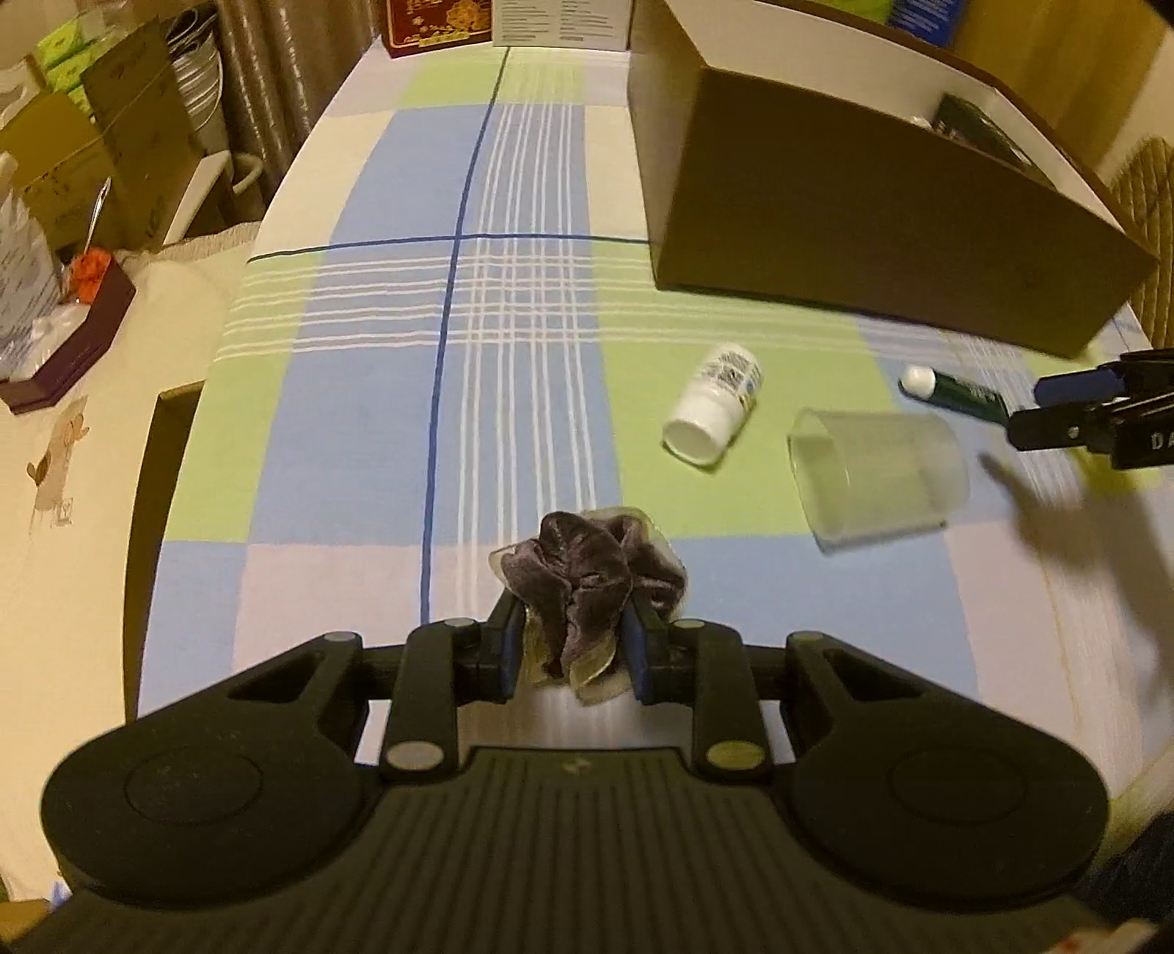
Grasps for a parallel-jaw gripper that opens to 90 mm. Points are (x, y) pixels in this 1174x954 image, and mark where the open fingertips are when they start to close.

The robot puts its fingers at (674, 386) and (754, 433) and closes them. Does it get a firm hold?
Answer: Yes

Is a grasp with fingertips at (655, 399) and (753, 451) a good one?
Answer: Yes

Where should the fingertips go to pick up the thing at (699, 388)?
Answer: [[660, 385], [760, 443]]

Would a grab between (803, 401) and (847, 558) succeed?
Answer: Yes

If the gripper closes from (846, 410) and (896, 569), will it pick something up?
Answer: Yes

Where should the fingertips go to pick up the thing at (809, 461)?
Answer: [[861, 401], [909, 583]]

